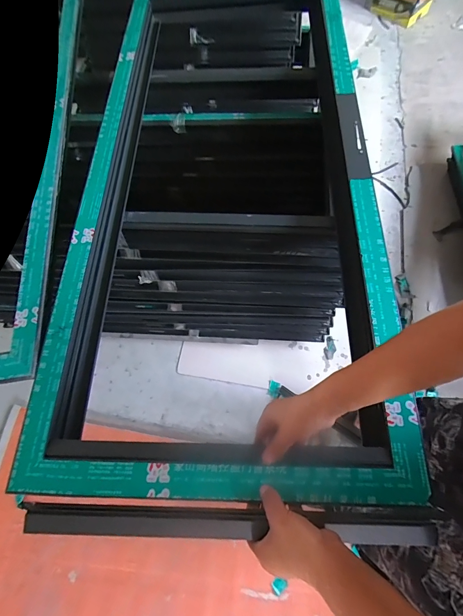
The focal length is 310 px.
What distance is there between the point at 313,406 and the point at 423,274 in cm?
139.6

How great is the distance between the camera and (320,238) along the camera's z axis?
66.5cm

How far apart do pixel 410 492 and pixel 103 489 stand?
0.411 metres

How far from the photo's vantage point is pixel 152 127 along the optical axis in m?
0.882

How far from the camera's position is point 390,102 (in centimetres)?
190.0

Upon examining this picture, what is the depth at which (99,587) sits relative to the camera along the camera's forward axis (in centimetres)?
111.5

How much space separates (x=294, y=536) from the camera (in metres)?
0.339

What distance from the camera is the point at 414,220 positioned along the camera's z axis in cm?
154.3

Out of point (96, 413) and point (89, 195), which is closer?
point (89, 195)

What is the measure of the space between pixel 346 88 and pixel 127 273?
0.731m

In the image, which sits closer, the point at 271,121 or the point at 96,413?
the point at 271,121

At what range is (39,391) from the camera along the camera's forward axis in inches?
19.68

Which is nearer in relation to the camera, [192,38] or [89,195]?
[89,195]

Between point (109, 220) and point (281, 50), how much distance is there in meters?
1.301

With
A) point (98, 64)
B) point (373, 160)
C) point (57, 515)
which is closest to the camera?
point (57, 515)

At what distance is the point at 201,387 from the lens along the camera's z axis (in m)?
1.327

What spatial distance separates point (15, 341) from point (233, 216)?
46.9 cm

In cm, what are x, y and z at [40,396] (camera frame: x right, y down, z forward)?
(-29.7, 13.8, 49.5)

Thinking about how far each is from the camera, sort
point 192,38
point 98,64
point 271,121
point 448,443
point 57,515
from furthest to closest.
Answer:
point 98,64 → point 192,38 → point 271,121 → point 448,443 → point 57,515

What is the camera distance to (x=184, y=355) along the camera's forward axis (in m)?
1.376

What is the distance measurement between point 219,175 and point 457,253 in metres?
1.254

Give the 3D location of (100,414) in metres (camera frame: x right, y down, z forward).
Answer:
(-0.554, 0.449, 1.343)

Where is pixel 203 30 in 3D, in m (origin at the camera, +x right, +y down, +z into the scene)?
(-0.116, -1.181, 1.287)
